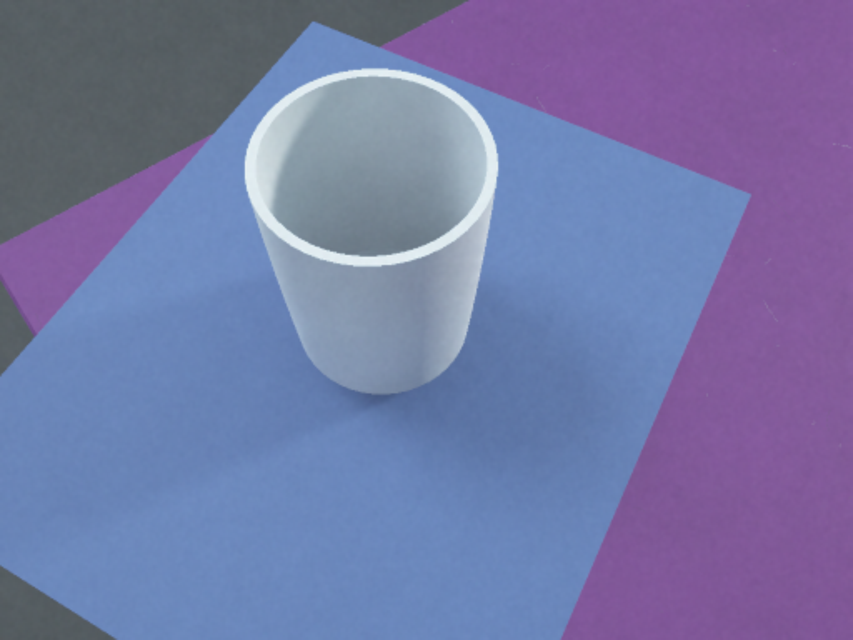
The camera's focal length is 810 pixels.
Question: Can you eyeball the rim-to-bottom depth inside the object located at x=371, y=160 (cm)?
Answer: 12.5

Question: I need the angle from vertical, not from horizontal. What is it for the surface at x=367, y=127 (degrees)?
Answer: 1

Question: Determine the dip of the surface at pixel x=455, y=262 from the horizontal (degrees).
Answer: 89

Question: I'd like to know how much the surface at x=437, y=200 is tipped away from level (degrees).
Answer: 88

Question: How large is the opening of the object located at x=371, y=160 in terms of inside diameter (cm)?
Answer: 9.4

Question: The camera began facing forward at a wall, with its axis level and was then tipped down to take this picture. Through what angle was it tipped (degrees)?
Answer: 61

